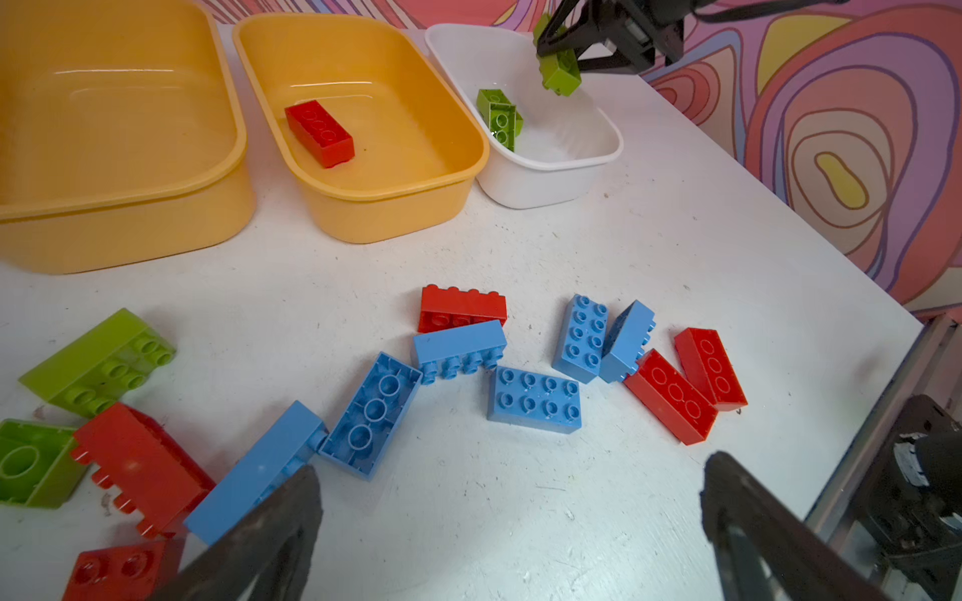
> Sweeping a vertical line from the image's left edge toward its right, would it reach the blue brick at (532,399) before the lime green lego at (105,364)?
no
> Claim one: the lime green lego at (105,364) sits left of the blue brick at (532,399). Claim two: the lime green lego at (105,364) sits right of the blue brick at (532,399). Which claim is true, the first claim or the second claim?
the first claim
